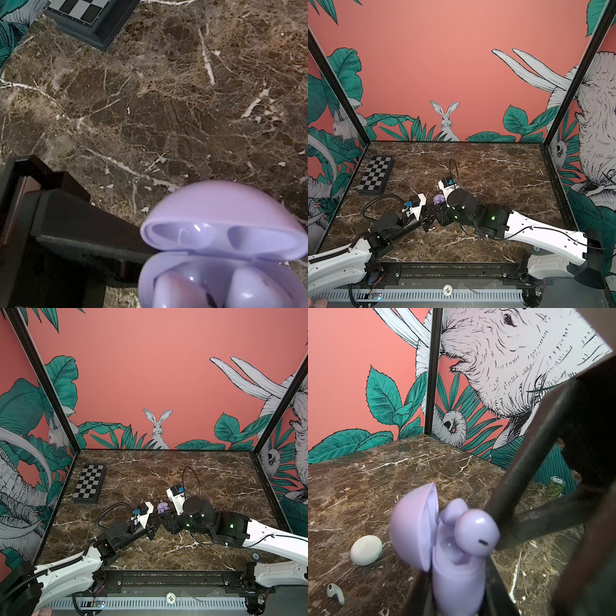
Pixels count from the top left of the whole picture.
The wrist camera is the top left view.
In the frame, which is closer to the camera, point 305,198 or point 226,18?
point 305,198

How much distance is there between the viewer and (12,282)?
0.12m

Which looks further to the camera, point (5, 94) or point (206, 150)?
point (5, 94)

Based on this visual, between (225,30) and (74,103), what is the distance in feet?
0.73

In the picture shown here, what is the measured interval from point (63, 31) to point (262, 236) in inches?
20.85

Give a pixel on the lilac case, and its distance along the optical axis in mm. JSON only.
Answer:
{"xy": [220, 210], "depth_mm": 103}

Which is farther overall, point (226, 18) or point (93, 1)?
point (93, 1)

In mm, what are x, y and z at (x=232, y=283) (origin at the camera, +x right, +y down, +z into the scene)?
(22, 35, 105)

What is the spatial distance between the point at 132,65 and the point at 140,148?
0.12 meters

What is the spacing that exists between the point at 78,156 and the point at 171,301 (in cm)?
36.5

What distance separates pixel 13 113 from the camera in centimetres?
52.6

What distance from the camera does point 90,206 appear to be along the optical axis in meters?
0.14

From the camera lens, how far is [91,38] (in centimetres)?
50.0

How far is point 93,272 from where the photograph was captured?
16.1 cm

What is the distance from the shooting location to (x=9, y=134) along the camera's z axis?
51.2 centimetres

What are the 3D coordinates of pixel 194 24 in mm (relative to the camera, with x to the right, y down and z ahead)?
(50, -160, 459)

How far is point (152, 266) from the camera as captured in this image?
0.369 ft

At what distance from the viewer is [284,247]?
0.11 m
